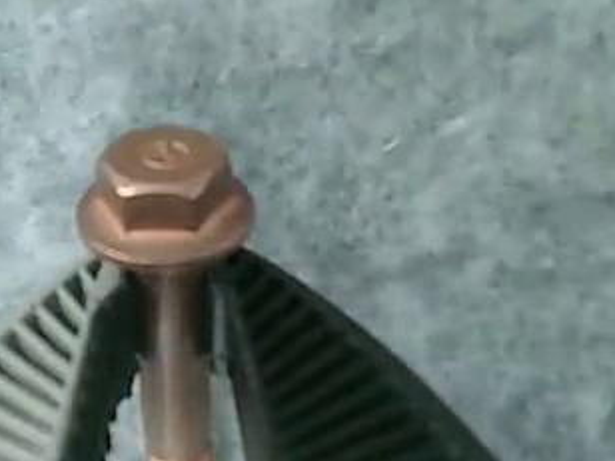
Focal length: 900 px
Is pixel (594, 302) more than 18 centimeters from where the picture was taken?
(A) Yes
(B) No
(B)
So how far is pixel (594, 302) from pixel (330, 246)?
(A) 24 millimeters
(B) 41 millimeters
(B)
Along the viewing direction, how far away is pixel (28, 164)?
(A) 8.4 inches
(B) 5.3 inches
(B)
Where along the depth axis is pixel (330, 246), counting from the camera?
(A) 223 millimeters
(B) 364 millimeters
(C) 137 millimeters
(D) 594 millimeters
(C)
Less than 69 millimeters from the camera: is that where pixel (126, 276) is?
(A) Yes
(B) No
(B)
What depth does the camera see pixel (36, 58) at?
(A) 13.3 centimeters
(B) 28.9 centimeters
(A)
